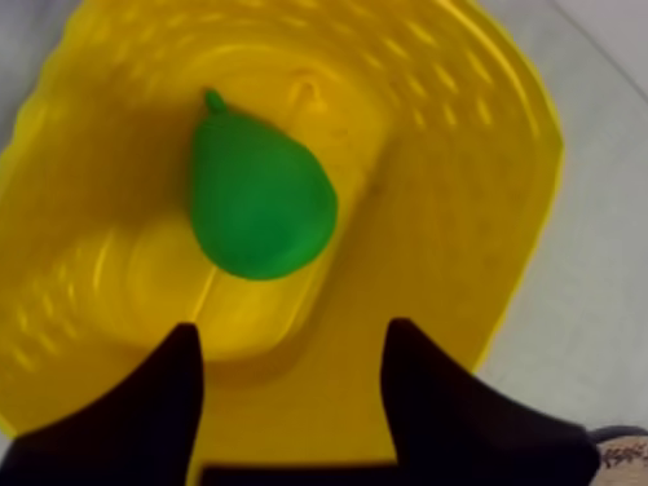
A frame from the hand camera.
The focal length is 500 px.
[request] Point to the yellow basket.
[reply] (525, 169)
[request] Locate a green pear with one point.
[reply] (259, 194)
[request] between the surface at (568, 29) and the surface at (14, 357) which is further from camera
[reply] surface at (568, 29)
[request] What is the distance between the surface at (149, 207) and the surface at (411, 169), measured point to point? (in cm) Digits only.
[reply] 13.1
